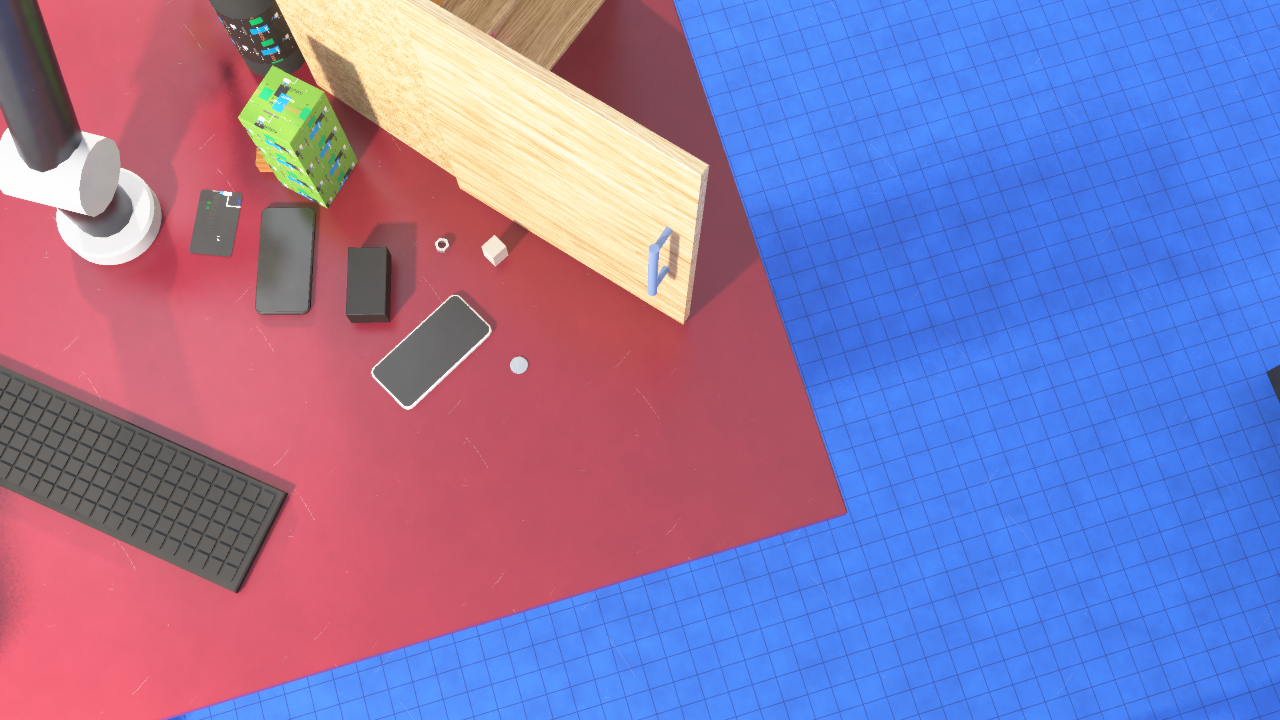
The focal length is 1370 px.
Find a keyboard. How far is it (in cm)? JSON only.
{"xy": [132, 482], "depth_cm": 162.9}
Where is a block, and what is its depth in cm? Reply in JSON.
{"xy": [494, 250], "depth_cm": 168.9}
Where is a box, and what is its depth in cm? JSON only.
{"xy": [299, 136], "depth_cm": 155.8}
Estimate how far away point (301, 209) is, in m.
1.729
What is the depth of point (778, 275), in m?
2.572
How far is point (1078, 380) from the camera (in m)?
2.521
